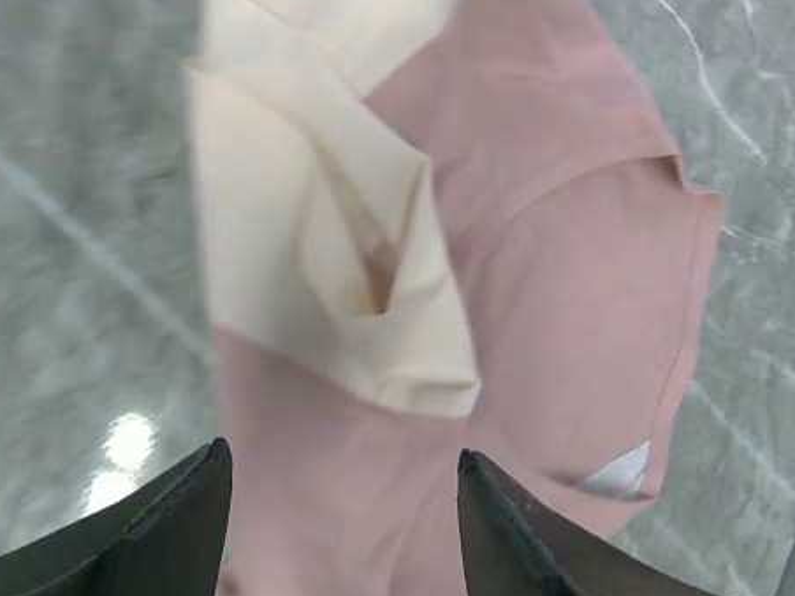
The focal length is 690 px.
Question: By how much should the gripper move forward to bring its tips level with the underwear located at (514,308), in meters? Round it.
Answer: 0.11 meters

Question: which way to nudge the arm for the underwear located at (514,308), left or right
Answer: right

